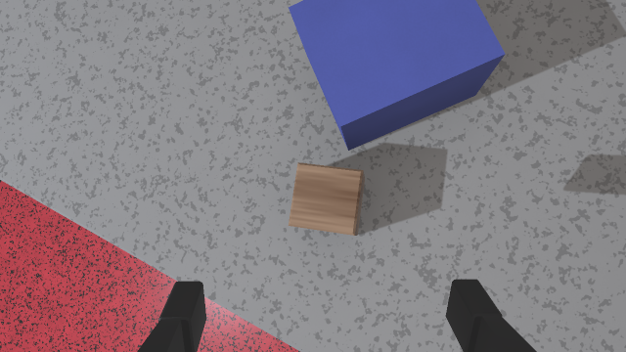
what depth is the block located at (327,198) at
about 18.7 cm
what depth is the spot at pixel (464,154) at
about 21.2 cm
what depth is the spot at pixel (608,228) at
about 19.6 cm
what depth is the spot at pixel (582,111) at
about 20.6 cm
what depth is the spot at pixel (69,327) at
about 124.3 cm
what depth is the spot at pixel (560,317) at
about 19.4 cm
